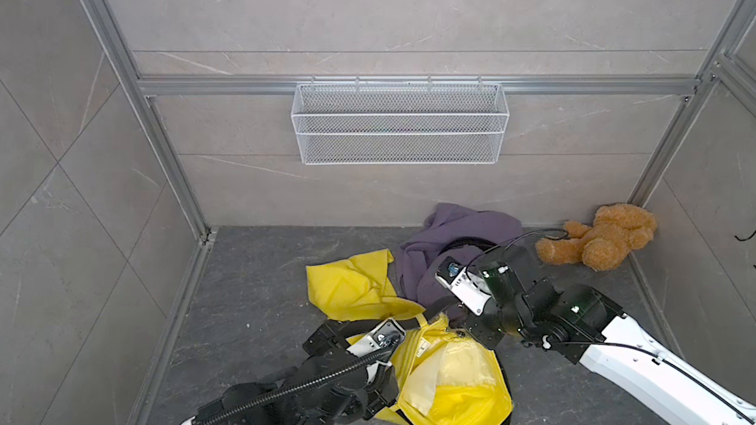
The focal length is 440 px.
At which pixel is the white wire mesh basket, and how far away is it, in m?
(327, 129), 0.954 m
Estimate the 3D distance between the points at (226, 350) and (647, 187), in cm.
111.3
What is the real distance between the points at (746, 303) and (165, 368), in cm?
121.5
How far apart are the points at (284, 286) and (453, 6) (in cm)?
71.6
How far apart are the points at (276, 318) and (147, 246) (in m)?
0.333
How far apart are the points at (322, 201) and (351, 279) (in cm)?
27.0
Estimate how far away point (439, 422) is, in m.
0.855
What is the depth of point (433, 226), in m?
1.194
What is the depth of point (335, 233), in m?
1.219
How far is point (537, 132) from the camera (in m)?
1.037
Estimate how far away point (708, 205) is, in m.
0.957
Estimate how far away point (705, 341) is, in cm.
96.9
